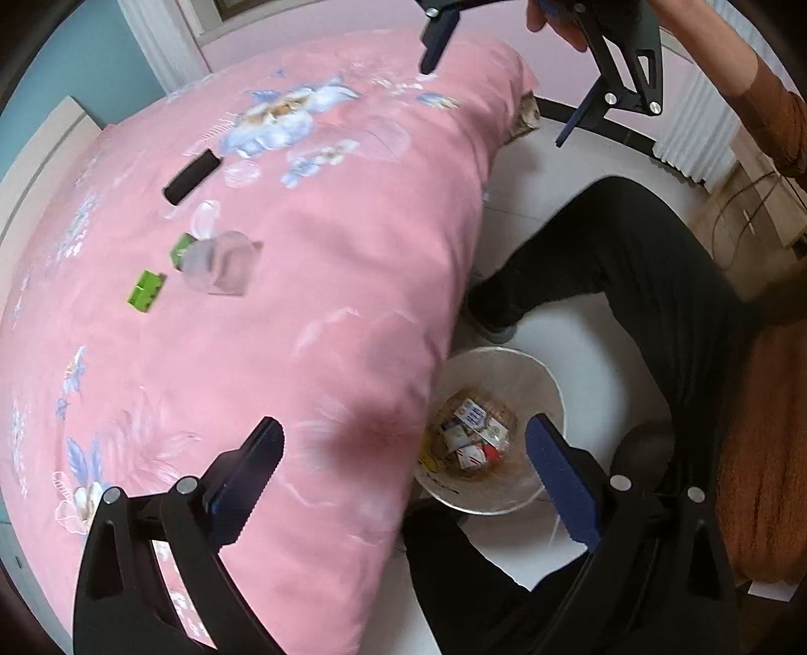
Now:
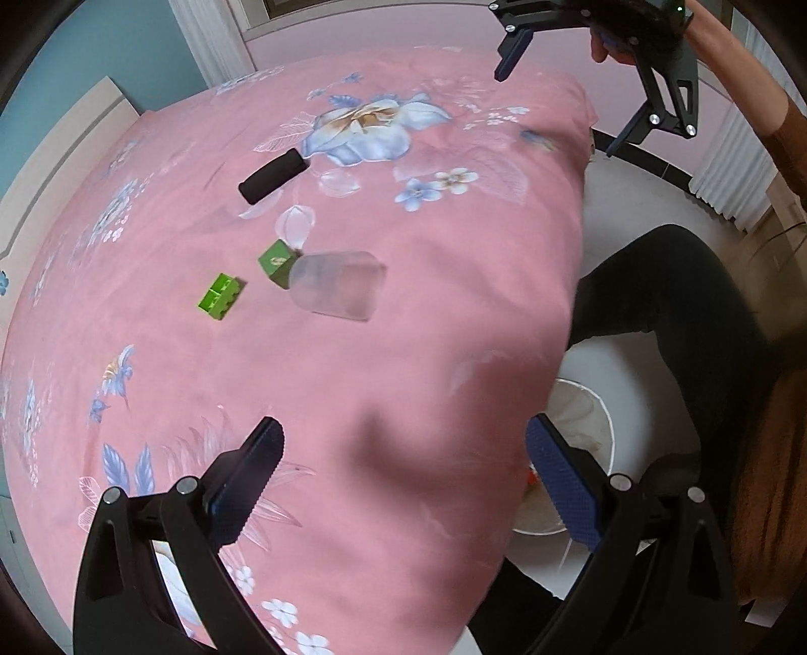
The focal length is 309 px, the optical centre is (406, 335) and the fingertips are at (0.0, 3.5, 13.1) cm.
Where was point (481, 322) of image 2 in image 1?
[336, 282]
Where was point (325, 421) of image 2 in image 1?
[208, 390]
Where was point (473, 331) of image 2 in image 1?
[326, 292]
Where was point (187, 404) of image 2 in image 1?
[123, 390]
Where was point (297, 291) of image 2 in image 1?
[194, 277]
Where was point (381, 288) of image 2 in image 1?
[256, 263]
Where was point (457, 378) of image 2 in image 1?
[302, 338]
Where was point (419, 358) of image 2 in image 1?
[275, 323]
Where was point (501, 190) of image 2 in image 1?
[378, 152]
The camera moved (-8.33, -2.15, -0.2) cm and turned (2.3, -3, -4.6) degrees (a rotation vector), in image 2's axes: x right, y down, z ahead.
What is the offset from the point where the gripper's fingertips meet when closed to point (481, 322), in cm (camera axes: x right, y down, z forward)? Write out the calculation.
Same point in image 1: (336, 282)
Lens distortion: small
Corrected for the turn = (336, 282) rotated by (-2.3, 3, 4.6) degrees = (357, 290)
Shift in x = 357 - 481 = -124 px
Pixels from centre = 357 - 406 = -49 px
Depth = (focal length * move right - pixels from centre * move ahead) / shift = (309 * (-8.33) - (-49) * (-0.2)) / (-124) = (-2573.97 - 9.8) / (-124) = -2583.77 / (-124) = 20.8 cm
Right of the camera = (x - centre x) * depth / focal length = (481 - 406) * 20.8 / 309 = 5.0 cm
Down from the camera = (y - centre y) * depth / focal length = (322 - 335) * 20.8 / 309 = -0.9 cm
Offset = (right, down, depth) - fingertips = (5.0, -0.9, 20.8) - (0.0, 3.5, 13.1) = (5.0, -4.4, 7.7) cm
Would the fingertips close on that exact spot? no
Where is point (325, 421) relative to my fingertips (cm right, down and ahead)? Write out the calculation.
Same point in image 1: (208, 390)
Lens distortion: too large to triangulate
Depth ≈ 19.6 cm
Right of the camera ≈ -5.4 cm
Down from the camera ≈ 5.8 cm
Offset = (right, down, depth) - fingertips = (-5.4, 5.8, 19.6) - (0.0, 3.5, 13.1) = (-5.4, 2.3, 6.5) cm
Would the fingertips close on that exact spot? no
